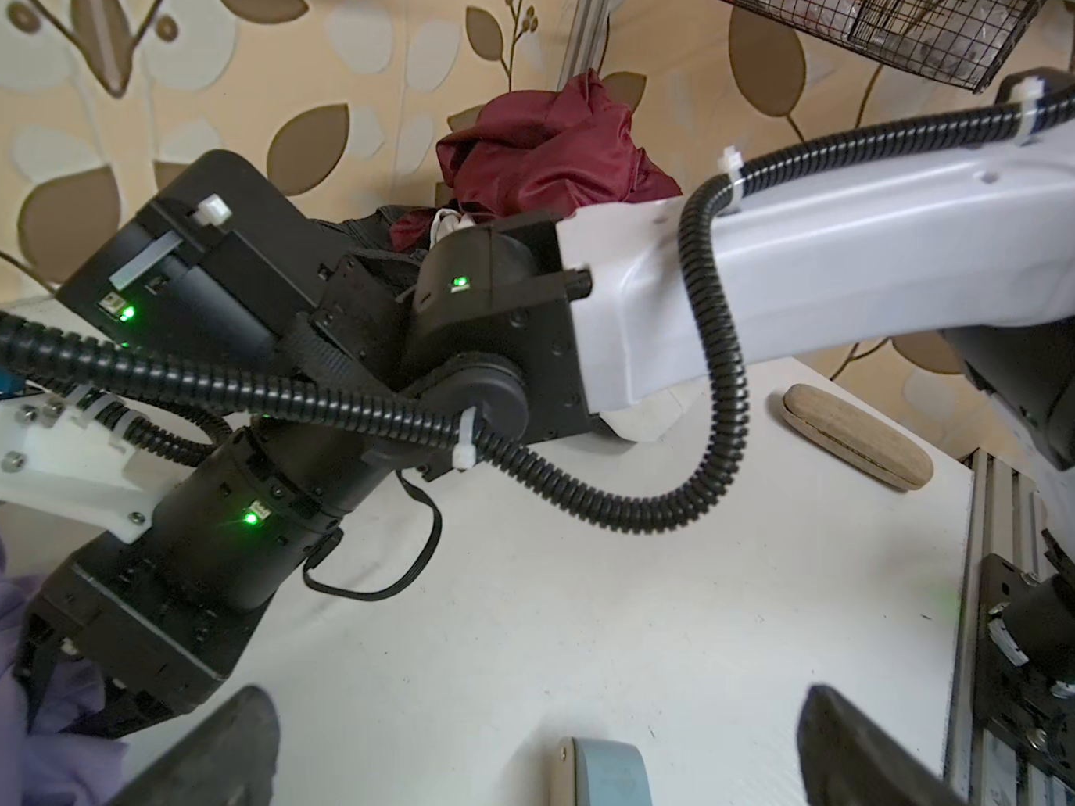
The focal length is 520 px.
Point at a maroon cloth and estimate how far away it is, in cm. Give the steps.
Location: (550, 152)
Edges: (444, 180), (630, 133)
Apparent size = sqrt((630 - 444)**2 + (180 - 133)**2) = 192 px
Real size ~ 18.4 cm
Distance from the camera = focal length * real size / apparent size = 520 * 18.4 / 192 = 49.8 cm
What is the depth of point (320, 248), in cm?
17.3
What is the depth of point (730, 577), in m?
0.410
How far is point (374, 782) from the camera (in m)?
0.260
